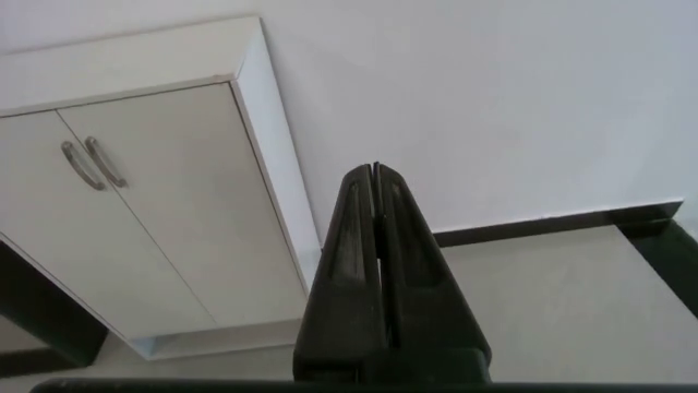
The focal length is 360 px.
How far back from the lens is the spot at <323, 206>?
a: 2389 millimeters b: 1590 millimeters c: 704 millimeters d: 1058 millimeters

d: 1058 millimeters

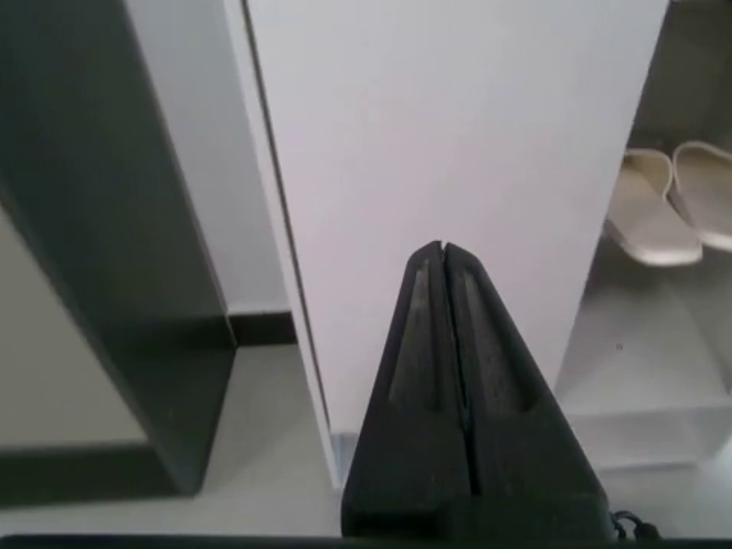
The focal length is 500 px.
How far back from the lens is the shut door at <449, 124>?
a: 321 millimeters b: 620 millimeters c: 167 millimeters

a: 321 millimeters

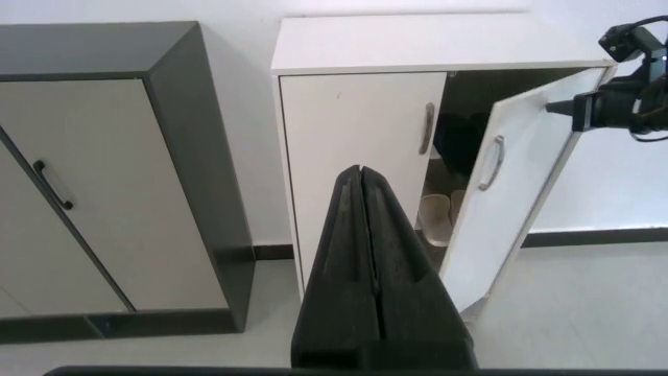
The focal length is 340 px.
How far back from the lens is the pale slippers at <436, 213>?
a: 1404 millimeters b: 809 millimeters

b: 809 millimeters

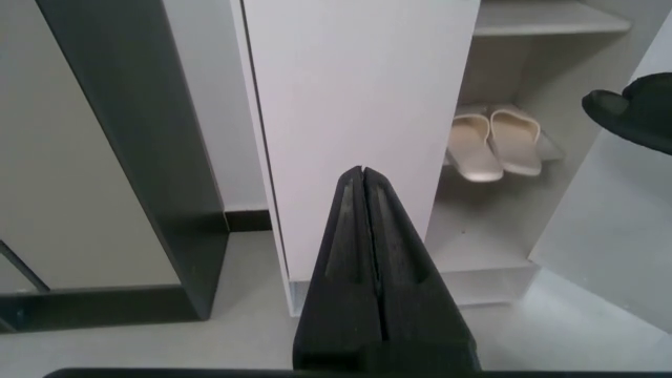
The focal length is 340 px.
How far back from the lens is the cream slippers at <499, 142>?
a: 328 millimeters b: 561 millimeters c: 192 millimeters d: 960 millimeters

b: 561 millimeters

